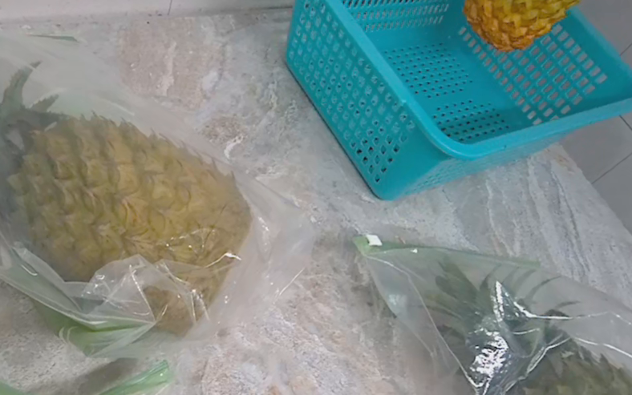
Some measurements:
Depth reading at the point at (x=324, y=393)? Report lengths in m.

0.399

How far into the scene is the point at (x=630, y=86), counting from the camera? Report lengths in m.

0.684

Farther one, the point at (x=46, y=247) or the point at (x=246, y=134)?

point at (x=246, y=134)

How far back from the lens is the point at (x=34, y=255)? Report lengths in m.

0.264

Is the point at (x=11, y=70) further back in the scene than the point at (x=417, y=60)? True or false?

False.

